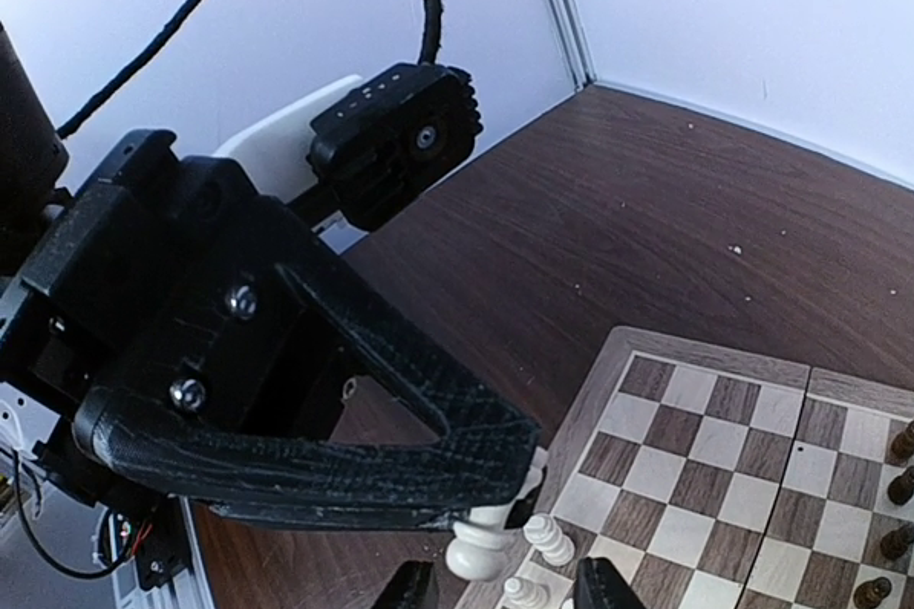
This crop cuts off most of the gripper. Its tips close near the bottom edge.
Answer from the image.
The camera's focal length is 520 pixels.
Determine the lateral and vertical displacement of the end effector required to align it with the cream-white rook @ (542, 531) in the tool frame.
To line the gripper up with the cream-white rook @ (542, 531) in its own frame, it should move 2.0 cm right and 10.7 cm down.
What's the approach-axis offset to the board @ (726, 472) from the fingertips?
About 14.6 cm.
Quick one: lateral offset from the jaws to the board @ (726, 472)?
Close to 12.9 cm right.
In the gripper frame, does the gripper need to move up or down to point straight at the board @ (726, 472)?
In the gripper's frame, pointing straight at the board @ (726, 472) requires the gripper to move down.
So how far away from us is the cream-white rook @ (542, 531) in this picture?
23.5 cm, roughly.
